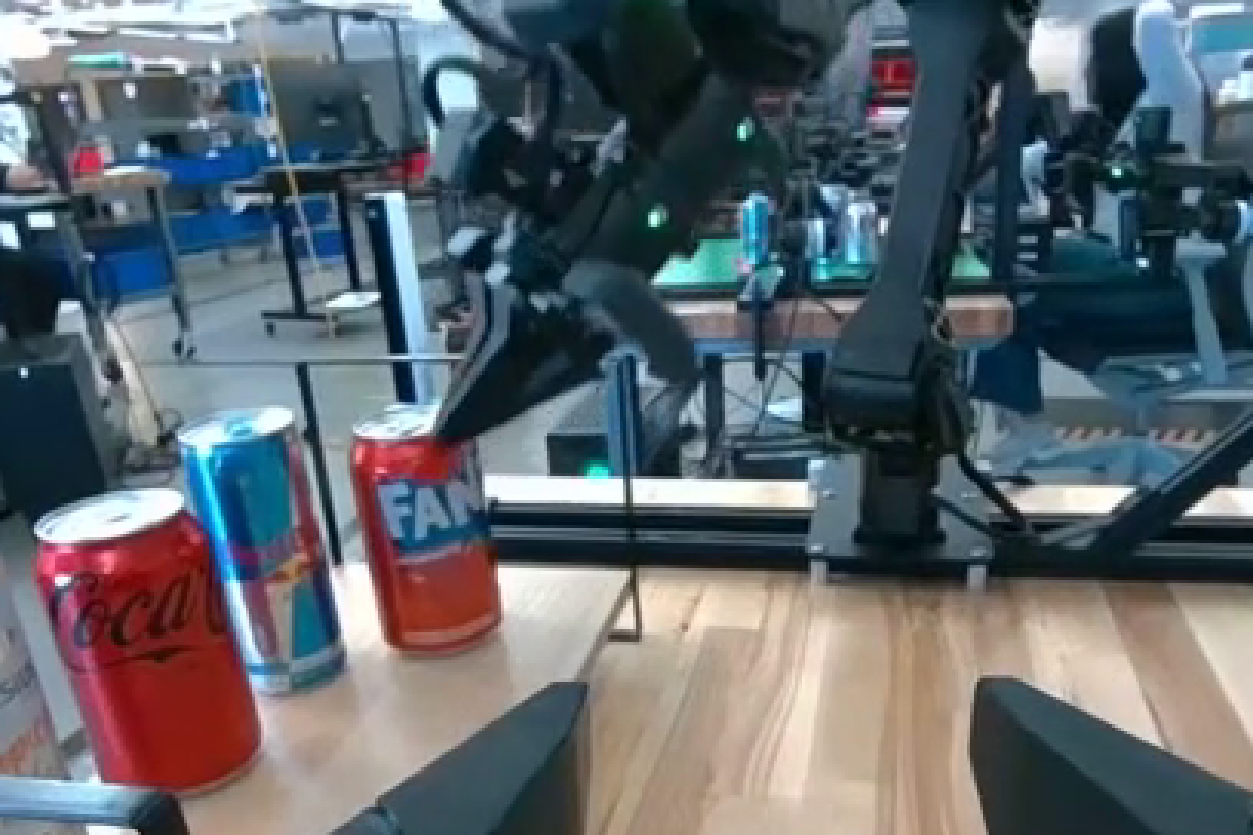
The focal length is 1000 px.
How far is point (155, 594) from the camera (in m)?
0.39
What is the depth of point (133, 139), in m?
4.33
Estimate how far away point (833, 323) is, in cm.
169.1
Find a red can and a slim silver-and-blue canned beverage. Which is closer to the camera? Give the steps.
Red can: pixel (130, 590), depth ≈ 38.3 cm
Slim silver-and-blue canned beverage: pixel (241, 443), depth ≈ 45.3 cm
Compare the depths: 38.3 < 45.3
Closer to the camera: red can
